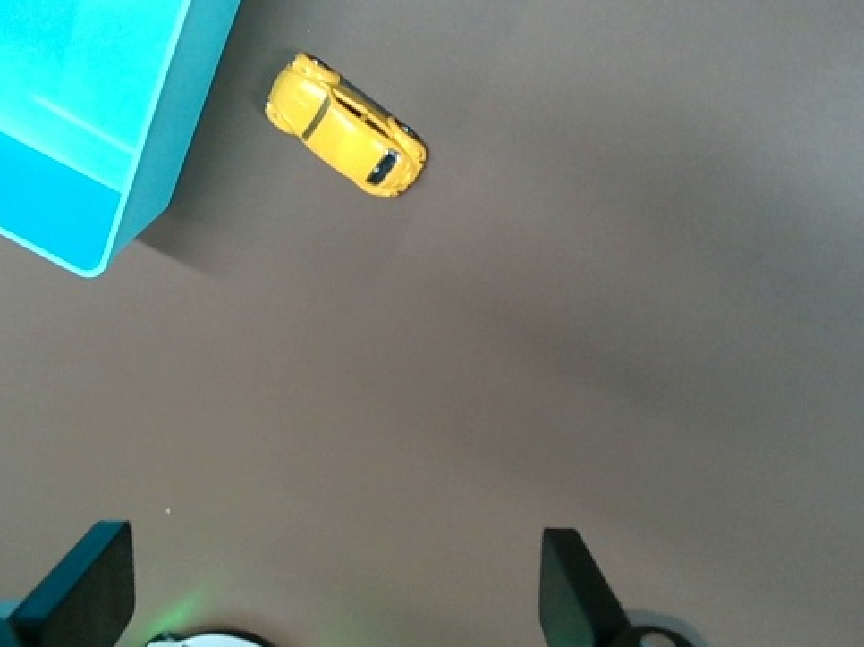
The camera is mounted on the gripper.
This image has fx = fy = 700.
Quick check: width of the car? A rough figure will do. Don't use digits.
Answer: Five centimetres.
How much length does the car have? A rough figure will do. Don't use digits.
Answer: Ten centimetres.
